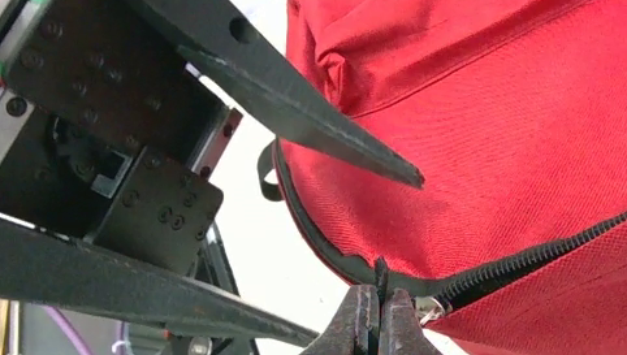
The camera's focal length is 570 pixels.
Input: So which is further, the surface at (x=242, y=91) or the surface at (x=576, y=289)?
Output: The surface at (x=242, y=91)
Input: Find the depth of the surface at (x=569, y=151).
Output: 0.195 metres
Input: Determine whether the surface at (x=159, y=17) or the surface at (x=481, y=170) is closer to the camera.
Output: The surface at (x=159, y=17)
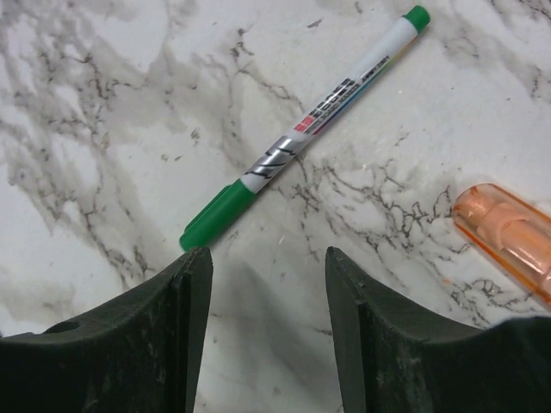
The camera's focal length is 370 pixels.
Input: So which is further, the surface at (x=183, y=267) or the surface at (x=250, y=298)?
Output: The surface at (x=250, y=298)
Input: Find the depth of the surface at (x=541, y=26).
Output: 0.138 metres
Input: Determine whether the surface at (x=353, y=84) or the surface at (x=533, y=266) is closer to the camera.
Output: The surface at (x=533, y=266)
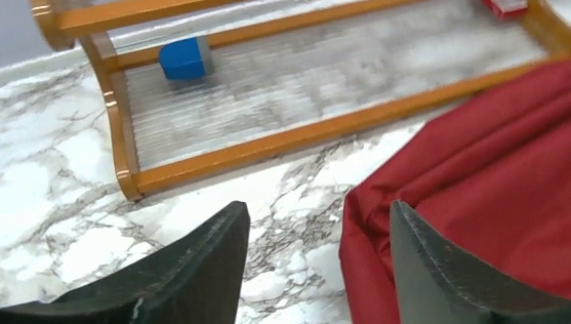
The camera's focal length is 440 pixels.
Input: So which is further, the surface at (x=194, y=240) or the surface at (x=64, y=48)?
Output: The surface at (x=64, y=48)
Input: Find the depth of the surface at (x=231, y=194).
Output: 0.412 metres
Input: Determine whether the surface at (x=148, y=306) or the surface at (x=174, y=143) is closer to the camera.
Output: The surface at (x=148, y=306)
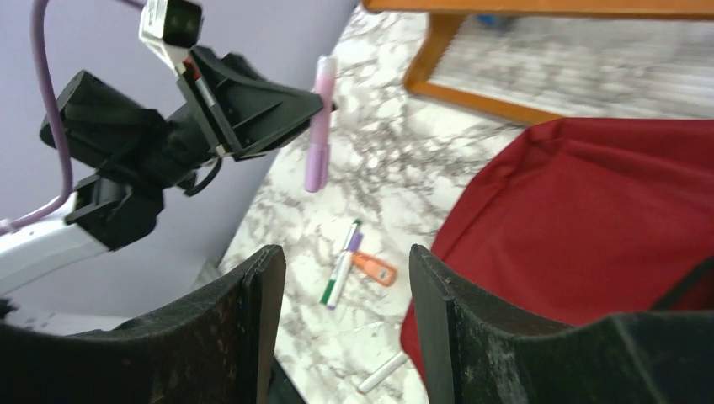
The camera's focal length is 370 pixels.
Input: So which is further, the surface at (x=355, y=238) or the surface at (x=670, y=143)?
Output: The surface at (x=355, y=238)
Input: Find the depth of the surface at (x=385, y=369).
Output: 0.457 metres
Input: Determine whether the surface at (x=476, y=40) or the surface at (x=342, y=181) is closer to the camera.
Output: The surface at (x=476, y=40)
